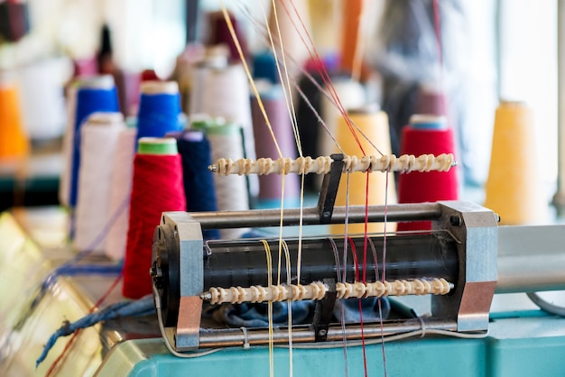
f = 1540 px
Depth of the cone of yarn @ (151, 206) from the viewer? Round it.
The range from the camera to the cone of yarn @ (151, 206) is 177 cm.
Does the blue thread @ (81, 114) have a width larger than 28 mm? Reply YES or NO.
YES
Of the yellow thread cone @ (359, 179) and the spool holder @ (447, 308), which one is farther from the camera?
Ranking the spool holder @ (447, 308) and the yellow thread cone @ (359, 179) by depth, the farther comes out as the yellow thread cone.
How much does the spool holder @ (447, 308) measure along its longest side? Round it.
A ruler laid along the spool holder @ (447, 308) would read about 35 cm.
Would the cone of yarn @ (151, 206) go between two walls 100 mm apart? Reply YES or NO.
YES
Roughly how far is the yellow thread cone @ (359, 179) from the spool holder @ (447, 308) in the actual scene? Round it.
The straight-line distance between the yellow thread cone @ (359, 179) and the spool holder @ (447, 308) is 38 cm.
